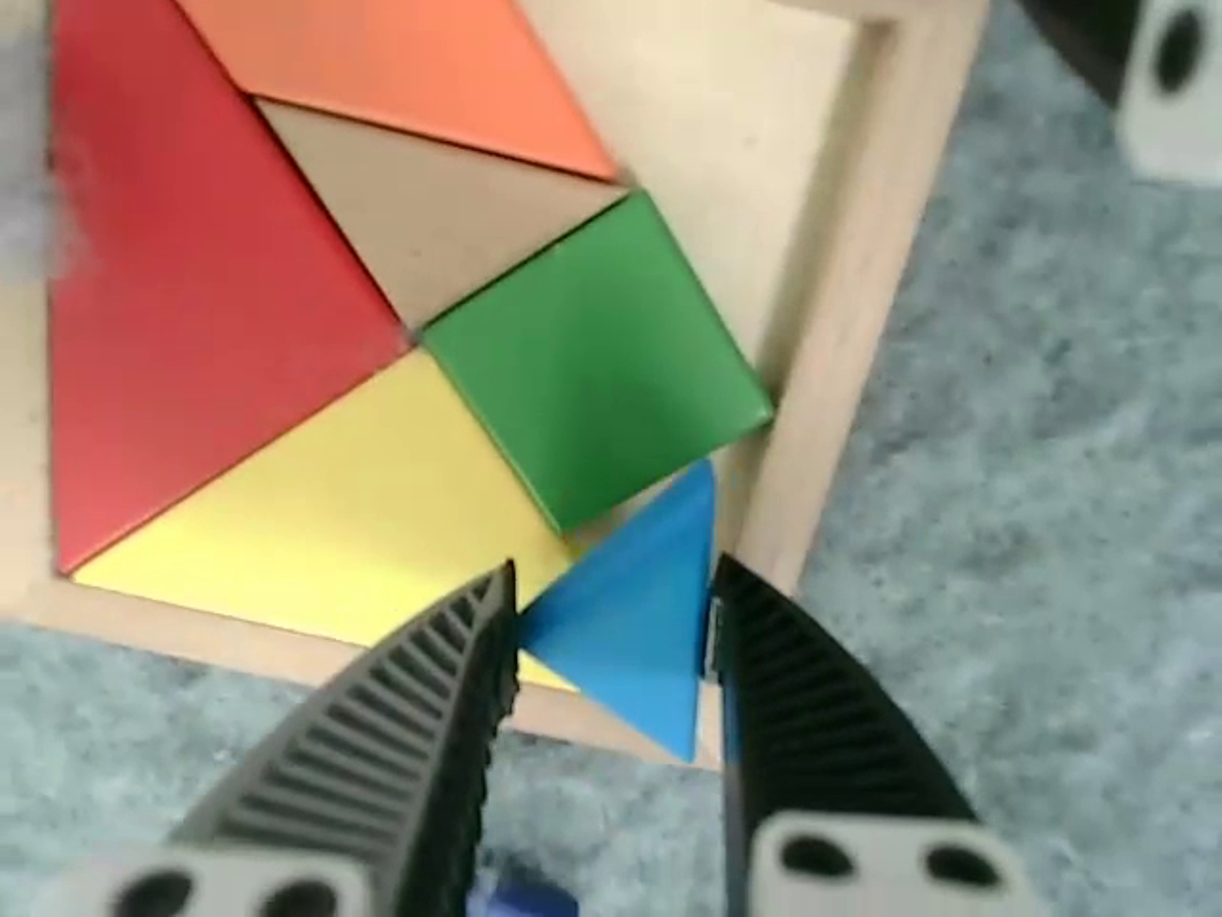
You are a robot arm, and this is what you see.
<question>Scanning the photo from its right edge to its left, does the centre come after or before the yellow triangle near [344, 516]?</question>
<answer>before</answer>
<question>A hand reaching in from which edge of the photo is less likely to knock the large red triangle near [189, 289], left or right?</question>
<answer>right</answer>
<question>To line the yellow triangle near [344, 516] up horizontally with the green square in the image, which way should it slide, left or right?</question>
<answer>right</answer>
<question>Moving sideways at a steady speed, the orange triangle near [411, 69] would exit the picture quickest by heading which way, right or left?</question>
<answer>left</answer>
<question>If a push sent the blue triangle near [642, 612] sliding toward the tan triangle near [430, 222], which direction would it head from the camera's viewpoint, right or left?</question>
<answer>left</answer>
<question>In standard image pixel coordinates, would the check x(the orange triangle near [411, 69]) > x(the large red triangle near [189, 289]) pass?</question>
<answer>yes</answer>
